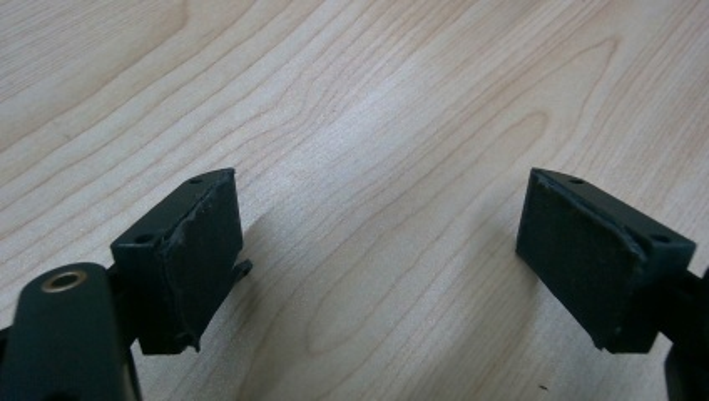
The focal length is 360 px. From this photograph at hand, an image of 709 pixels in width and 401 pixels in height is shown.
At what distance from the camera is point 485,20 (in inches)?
5.45

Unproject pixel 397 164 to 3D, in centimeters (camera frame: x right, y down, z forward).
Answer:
(1.3, -1.1, 11.2)

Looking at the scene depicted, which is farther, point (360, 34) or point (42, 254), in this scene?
point (360, 34)

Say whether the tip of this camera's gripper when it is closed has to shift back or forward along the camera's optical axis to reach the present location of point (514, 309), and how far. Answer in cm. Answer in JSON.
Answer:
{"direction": "back", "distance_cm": 1.7}

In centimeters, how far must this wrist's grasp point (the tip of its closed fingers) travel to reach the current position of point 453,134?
3.3

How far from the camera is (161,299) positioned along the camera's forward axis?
6.0 cm

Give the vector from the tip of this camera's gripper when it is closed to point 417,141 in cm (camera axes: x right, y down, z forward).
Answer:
(1.0, -2.1, 0.4)

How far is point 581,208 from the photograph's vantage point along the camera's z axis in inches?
2.62

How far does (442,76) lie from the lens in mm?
127

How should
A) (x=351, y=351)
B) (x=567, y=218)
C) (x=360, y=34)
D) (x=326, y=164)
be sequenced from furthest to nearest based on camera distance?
(x=360, y=34), (x=326, y=164), (x=351, y=351), (x=567, y=218)

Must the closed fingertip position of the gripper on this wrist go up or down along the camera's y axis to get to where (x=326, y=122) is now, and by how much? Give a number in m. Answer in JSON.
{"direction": "up", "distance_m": 0.027}

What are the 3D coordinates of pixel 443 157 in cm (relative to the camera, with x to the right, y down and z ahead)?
(2.8, -1.3, 11.3)

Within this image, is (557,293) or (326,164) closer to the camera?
(557,293)

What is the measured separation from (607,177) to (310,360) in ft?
0.336

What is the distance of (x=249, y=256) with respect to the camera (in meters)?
0.100

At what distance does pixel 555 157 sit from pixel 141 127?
13.3 cm

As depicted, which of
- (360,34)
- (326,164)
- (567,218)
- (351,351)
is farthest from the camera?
(360,34)

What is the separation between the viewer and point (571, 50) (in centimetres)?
13.3

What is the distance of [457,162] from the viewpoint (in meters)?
0.112

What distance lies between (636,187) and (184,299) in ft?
0.413

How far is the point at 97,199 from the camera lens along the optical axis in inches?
4.20

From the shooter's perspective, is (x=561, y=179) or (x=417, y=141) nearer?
(x=561, y=179)

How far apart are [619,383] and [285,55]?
0.138 m

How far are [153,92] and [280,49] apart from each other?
46mm

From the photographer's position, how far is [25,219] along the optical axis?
104mm

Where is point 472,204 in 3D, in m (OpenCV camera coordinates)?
(0.035, 0.001, 0.107)
